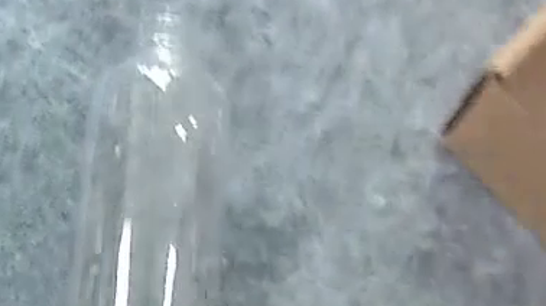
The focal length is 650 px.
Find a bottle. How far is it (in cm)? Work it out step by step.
Pixel: (148, 259)
Endpoints: (82, 193), (221, 209)
Size in the image = √((221 − 82)² + (209 − 193)²) = 140 px
Actual size ≈ 5.0 cm
Depth = focal length × actual size ÷ size in the image = 650 × 5.0 ÷ 140 = 23.2 cm
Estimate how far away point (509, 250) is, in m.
0.224
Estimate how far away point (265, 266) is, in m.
0.223
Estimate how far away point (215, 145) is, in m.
0.233
